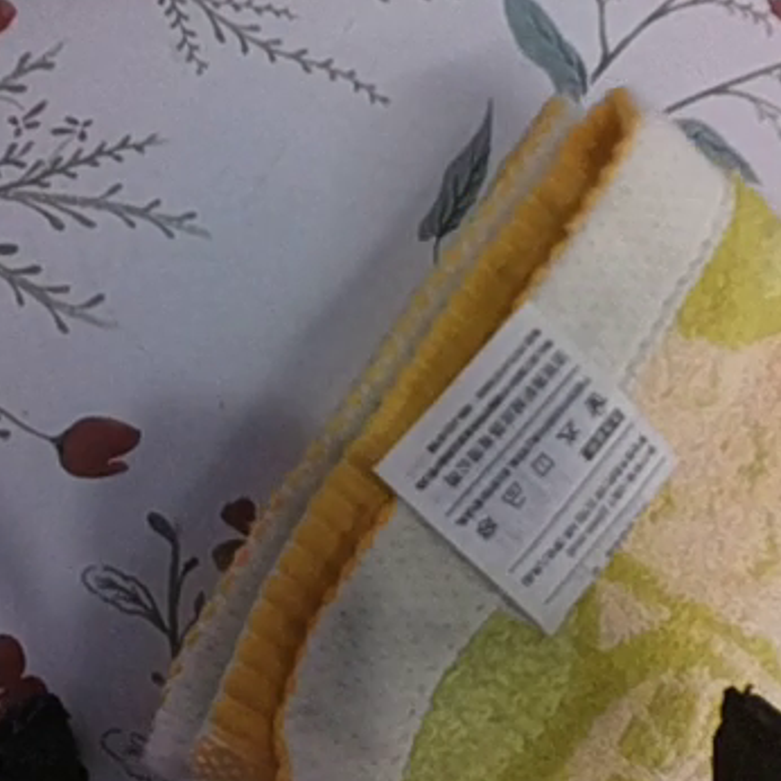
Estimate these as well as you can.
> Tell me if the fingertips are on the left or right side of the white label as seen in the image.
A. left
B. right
A. left
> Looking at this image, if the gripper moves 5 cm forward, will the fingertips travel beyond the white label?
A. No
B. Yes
B. Yes
